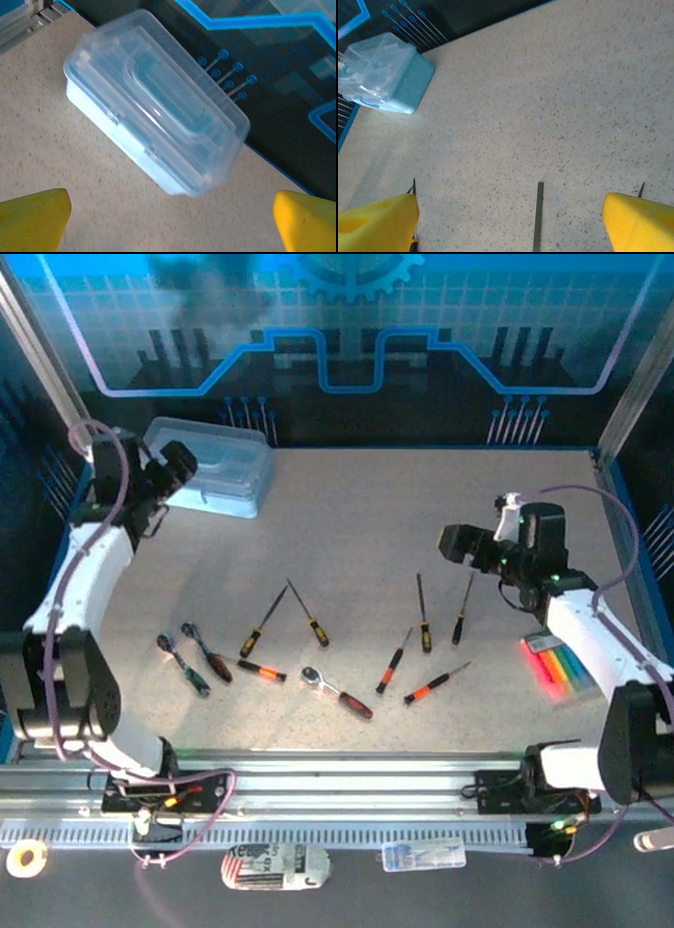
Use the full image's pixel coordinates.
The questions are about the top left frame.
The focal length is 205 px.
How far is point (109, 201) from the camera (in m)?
0.30
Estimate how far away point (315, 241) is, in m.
0.07
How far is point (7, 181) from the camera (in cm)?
24.9
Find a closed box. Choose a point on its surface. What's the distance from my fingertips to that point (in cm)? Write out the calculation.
Where the fingertips would meet: at (170, 200), depth ~ 9.3 cm
Closed box: at (118, 134), depth ~ 27.4 cm
Ahead = object depth - fingertip depth = 27.4 - 9.3 = 18.1 cm
Right of the fingertips ~ -6.8 cm
Down from the fingertips ~ -2.3 cm
Distance = sqrt(ahead**2 + right**2 + down**2) = sqrt(18.1**2 + (-6.8)**2 + (-2.3)**2) = 19.5 cm
